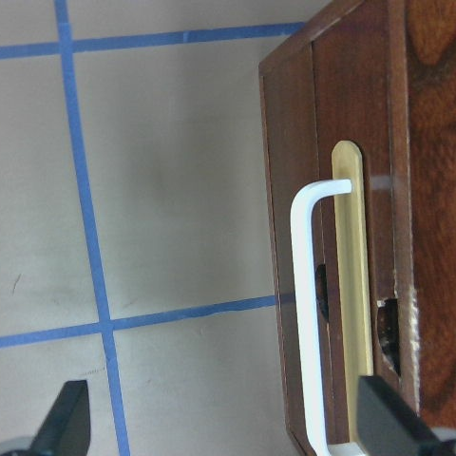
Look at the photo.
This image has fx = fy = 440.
Is the white handle located at (304, 201) located right or left of the gripper in the camera view?

right

Would 0.1 m of travel straight ahead put the fingertips further forward than the white handle located at (304, 201)? Write 1 for yes and 0 for no.

1

